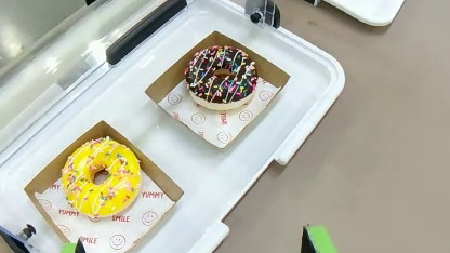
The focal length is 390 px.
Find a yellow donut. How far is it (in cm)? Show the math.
Position in the image: (93, 199)
Endpoints: (66, 195), (137, 160)
Apparent size = sqrt((137 - 66)^2 + (195 - 160)^2) = 79 px
Real size ≈ 9.2 cm
Distance from the camera = focal length * real size / apparent size = 390 * 9.2 / 79 = 45.4 cm
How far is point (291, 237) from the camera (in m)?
0.423
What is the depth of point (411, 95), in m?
0.510
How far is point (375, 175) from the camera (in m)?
0.452
